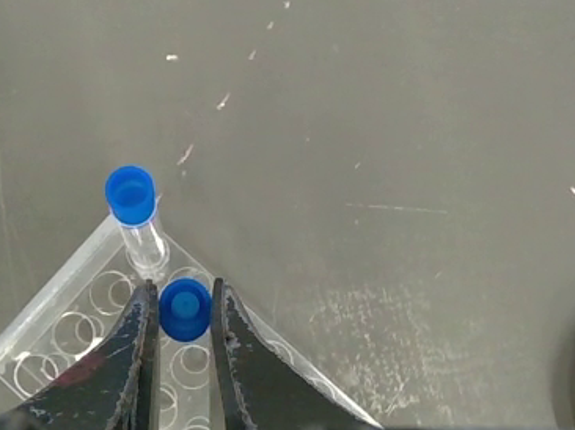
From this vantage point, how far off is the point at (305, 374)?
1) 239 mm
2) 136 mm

1)

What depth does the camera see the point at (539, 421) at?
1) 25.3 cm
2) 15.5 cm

1)

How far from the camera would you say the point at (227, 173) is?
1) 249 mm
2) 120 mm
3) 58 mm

1)

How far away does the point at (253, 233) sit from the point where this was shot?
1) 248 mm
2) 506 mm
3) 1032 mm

1)

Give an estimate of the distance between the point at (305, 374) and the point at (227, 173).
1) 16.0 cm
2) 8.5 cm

2)

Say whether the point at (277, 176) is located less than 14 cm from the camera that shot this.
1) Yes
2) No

2)

